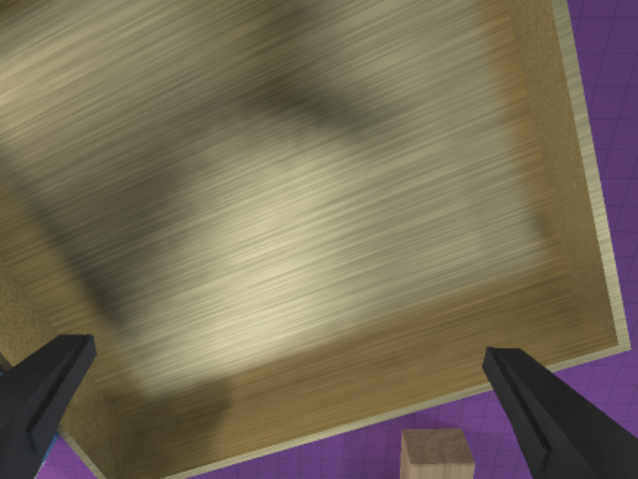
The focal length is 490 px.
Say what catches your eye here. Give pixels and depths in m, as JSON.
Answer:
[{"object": "tray", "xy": [246, 144], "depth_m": 0.210}]

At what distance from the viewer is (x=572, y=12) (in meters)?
0.198

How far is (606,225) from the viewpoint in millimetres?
194

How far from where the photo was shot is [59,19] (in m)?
0.185

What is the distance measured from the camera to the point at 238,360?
26.1 cm

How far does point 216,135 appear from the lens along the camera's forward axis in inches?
8.20

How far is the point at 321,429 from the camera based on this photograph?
9.31 inches

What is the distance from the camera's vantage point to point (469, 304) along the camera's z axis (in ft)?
0.822
